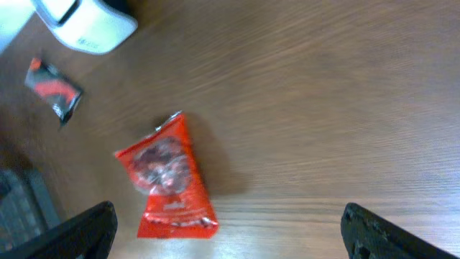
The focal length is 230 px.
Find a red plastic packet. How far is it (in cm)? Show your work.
Position in the image: (159, 162)
Edge pixels: (148, 136), (180, 237)
Apparent span = √((180 - 148)² + (237 - 136)²) = 106 px
Real span ≈ 13.0 cm
Distance = focal length × real span / apparent span = 230 × 13.0 / 106 = 28.2 cm
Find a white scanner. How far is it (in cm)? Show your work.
Position in the image: (91, 24)
Edge pixels: (48, 27), (136, 27)
Apparent span = 136 - 48 = 88 px
Real span ≈ 10.5 cm
Distance = focal length × real span / apparent span = 230 × 10.5 / 88 = 27.4 cm
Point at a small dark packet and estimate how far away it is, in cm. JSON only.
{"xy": [45, 81], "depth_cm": 39.8}
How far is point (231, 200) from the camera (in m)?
0.29
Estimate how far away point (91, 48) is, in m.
0.32
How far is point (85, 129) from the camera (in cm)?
42.2
